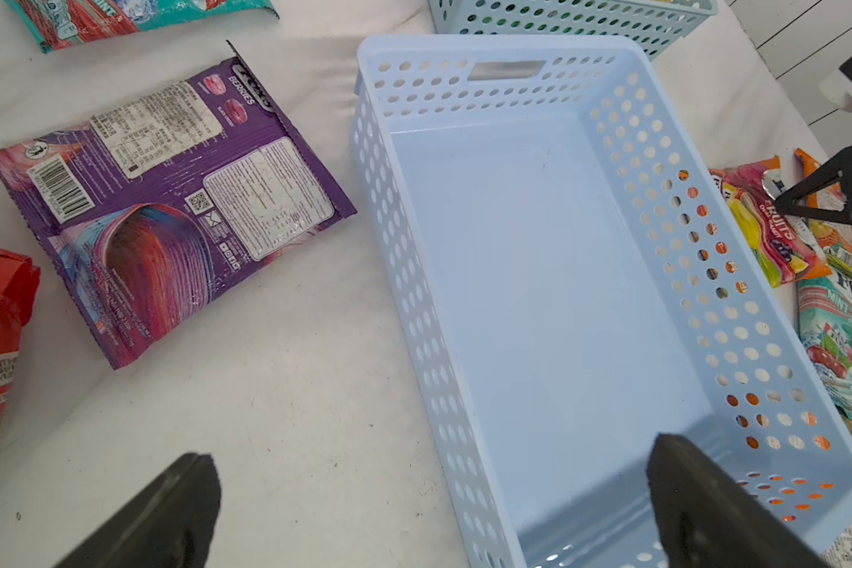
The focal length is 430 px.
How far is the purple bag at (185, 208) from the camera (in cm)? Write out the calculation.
Physical span ≈ 12.2 cm
Edge pixels: (124, 104), (232, 286)
Span in pixels = √((232 − 124)² + (286 − 104)²) = 212 px
Depth = focal length × physical span ÷ span in pixels = 430 × 12.2 ÷ 212 = 24.7 cm
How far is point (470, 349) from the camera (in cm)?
29.8
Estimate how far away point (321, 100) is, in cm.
33.1
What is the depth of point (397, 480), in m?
0.25
